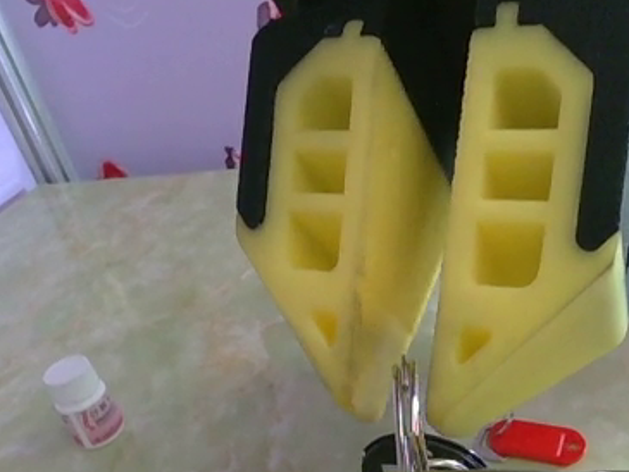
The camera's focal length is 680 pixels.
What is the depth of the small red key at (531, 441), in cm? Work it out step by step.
Real size ≈ 4.8 cm
Endpoints: (488, 434), (585, 450)
Apparent size = sqrt((585 - 488)^2 + (450 - 434)^2) = 98 px
Distance = focal length * real size / apparent size = 680 * 4.8 / 98 = 33.3 cm
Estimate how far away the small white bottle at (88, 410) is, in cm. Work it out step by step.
Real size ≈ 5.7 cm
Endpoints: (58, 360), (108, 443)
Apparent size = sqrt((108 - 58)^2 + (443 - 360)^2) = 97 px
Distance = focal length * real size / apparent size = 680 * 5.7 / 97 = 40.0 cm
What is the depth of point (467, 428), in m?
0.106
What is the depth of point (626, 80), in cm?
9.6
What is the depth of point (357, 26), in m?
0.117
